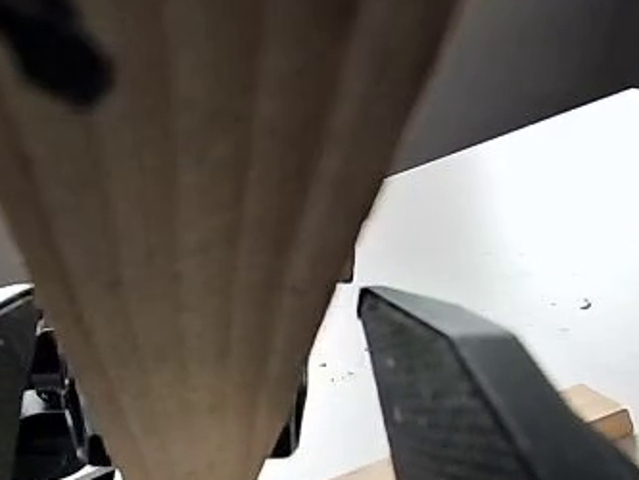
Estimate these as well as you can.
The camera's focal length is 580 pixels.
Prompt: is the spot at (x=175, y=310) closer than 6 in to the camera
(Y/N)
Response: Y

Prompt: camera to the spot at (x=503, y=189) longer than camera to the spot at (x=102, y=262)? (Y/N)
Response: Y

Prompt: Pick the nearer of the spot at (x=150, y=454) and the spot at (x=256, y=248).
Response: the spot at (x=256, y=248)

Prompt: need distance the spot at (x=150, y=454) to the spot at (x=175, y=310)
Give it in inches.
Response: 1.9 in

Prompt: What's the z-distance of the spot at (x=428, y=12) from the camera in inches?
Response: 1.9 in

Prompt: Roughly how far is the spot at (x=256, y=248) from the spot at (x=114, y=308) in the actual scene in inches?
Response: 0.8 in

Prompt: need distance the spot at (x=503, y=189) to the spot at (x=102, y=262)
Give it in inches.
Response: 28.2 in

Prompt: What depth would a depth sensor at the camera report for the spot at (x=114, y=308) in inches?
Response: 2.7 in

